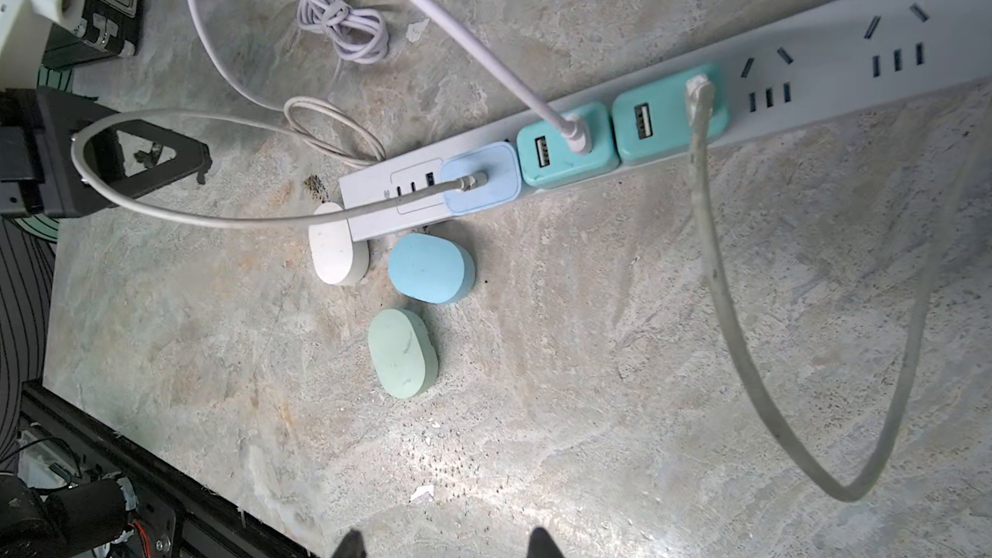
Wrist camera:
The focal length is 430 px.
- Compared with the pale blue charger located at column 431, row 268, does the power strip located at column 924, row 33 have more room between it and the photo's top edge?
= no
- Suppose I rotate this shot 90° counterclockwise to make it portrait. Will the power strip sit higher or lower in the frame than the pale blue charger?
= higher
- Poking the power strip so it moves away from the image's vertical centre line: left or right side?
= left
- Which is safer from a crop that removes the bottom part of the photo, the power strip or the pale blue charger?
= the power strip
